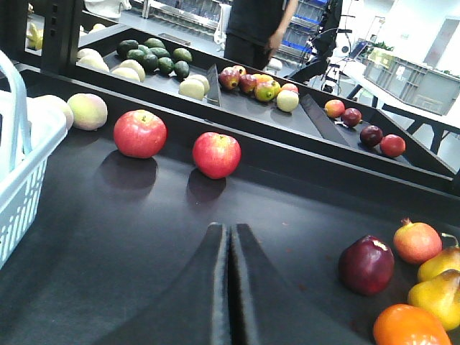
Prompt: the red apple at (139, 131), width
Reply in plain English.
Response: roughly 9.9cm

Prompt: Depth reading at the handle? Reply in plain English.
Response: Estimated at 28.6cm.

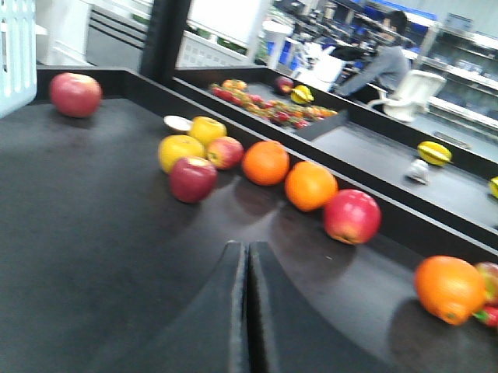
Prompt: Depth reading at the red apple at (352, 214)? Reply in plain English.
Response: Estimated at 66.6cm.

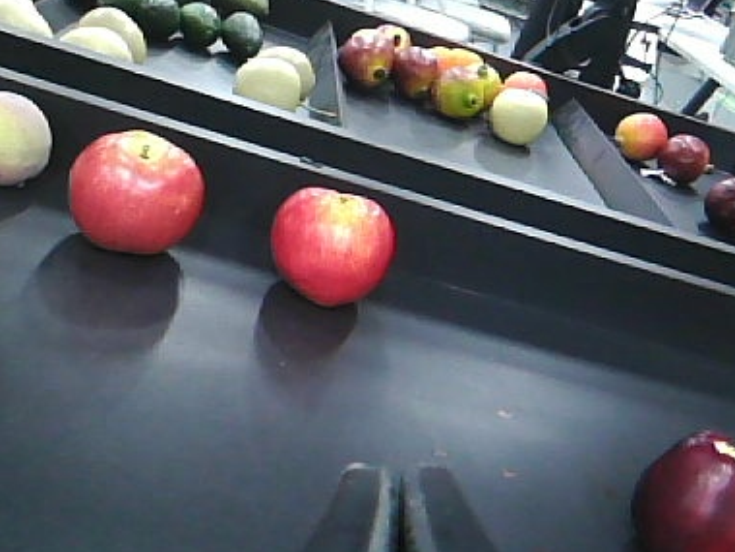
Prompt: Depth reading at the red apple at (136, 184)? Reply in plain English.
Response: Estimated at 70.2cm.

